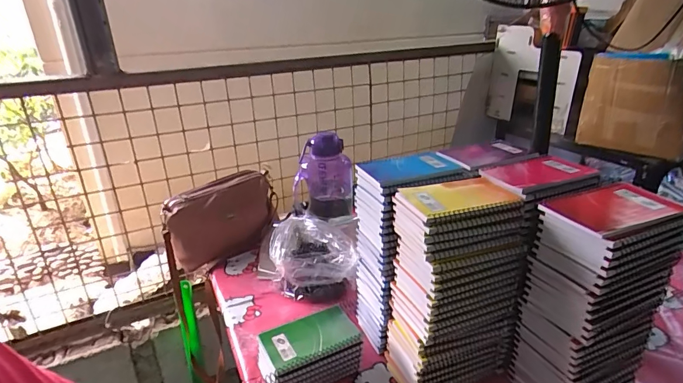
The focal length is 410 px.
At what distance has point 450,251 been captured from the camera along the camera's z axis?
1.569 ft

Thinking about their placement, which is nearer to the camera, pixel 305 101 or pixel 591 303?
pixel 591 303

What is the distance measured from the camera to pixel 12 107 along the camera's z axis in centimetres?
76.7

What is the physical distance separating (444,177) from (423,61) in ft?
2.312

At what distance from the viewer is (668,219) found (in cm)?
43.1

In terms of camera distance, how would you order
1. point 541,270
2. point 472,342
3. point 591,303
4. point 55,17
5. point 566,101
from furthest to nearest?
point 55,17, point 566,101, point 472,342, point 541,270, point 591,303

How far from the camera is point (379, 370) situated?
62.0cm

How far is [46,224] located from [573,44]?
4.459ft

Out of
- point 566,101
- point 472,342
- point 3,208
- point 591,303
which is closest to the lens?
point 591,303

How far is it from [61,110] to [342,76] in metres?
0.621

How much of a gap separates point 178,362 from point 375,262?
26.87 inches

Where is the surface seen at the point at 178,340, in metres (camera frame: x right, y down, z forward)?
(-0.400, 0.367, 1.010)

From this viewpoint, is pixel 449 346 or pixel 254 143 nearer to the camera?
pixel 449 346

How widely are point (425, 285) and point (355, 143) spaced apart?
711 millimetres

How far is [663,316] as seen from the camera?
68.6 centimetres

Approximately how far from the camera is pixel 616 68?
91.6 cm

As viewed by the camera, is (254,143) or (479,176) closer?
(479,176)

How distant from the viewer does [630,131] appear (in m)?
0.949

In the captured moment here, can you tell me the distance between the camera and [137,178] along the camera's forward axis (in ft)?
2.988

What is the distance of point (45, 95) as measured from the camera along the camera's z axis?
30.96 inches

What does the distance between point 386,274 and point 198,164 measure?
578mm

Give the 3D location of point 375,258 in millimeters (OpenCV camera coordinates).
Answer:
(49, 97, 594)

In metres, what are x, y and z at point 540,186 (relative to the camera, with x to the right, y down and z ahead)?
(0.246, -0.006, 0.507)
